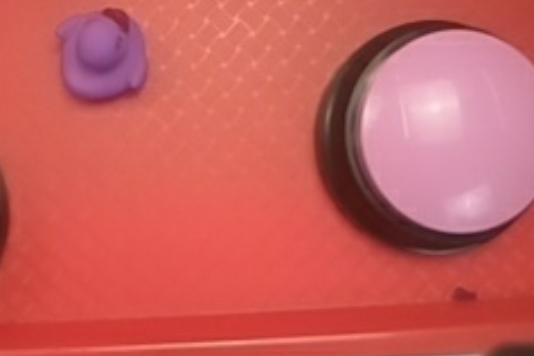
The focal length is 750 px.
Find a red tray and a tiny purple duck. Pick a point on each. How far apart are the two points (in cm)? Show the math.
Red tray: pixel (181, 239), depth ≈ 29.0 cm
Tiny purple duck: pixel (107, 52), depth ≈ 27.9 cm
Gap in the image plane ≈ 7.6 cm
Depth gap = 29.0 - 27.9 = 1.1 cm
Straight-line distance = √(gap in the image plane² + depth gap²) = √(7.6² + 1.1²) = 7.7 cm
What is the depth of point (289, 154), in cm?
29.2
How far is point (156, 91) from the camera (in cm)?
29.2
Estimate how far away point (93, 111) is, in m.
0.291
